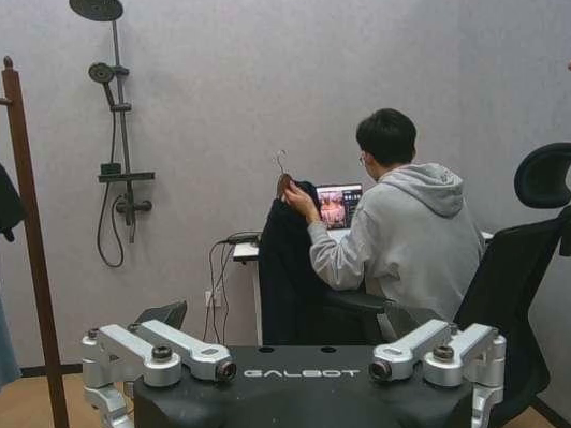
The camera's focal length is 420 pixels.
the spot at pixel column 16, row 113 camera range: 135.5 cm.
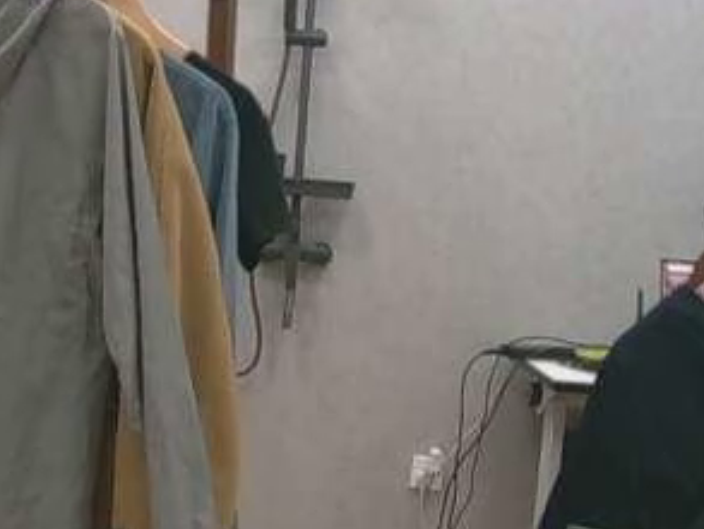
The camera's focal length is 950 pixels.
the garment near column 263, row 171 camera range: 125.8 cm.
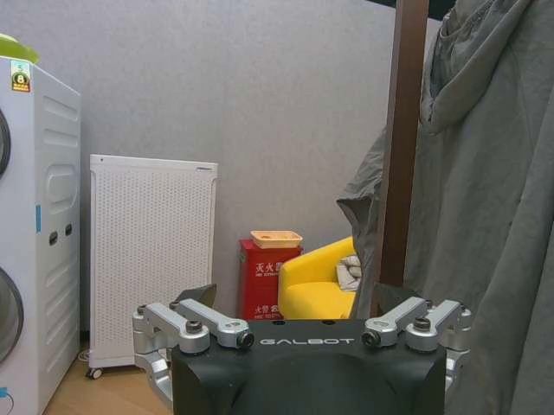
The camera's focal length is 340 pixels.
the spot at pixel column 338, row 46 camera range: 181.0 cm.
